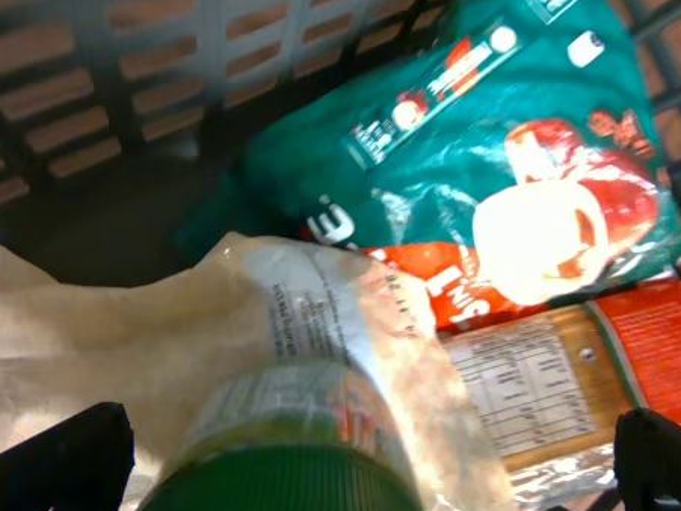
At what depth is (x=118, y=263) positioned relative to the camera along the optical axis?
21.5 cm

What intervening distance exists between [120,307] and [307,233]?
0.218 ft

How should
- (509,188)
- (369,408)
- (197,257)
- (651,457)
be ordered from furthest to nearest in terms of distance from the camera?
(197,257), (509,188), (369,408), (651,457)

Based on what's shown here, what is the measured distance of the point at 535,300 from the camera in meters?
0.18

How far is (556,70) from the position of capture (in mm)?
163

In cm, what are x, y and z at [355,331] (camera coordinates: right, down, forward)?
(0.5, 2.3, 14.7)

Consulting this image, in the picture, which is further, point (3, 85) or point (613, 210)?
point (613, 210)

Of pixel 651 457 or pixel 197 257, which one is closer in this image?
pixel 651 457

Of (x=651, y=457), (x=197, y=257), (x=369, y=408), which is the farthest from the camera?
(x=197, y=257)

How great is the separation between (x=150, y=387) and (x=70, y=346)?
0.04 m

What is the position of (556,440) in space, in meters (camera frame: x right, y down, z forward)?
(0.075, 0.064, 0.164)

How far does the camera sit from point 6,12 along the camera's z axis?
0.12 meters

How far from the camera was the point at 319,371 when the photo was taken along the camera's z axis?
0.415 ft

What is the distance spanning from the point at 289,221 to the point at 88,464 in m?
0.11

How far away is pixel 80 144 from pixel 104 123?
1.3 centimetres

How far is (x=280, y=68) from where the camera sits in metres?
0.20

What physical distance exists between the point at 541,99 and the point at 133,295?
15.0 centimetres

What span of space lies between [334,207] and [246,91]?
0.07 meters

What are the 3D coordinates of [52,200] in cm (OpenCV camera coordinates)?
(-11.3, -2.2, 20.1)

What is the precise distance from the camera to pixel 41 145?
0.17 metres

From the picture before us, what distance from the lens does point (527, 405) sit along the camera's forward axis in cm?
16.7

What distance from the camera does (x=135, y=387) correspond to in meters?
0.15

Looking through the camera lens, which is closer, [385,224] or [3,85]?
[3,85]
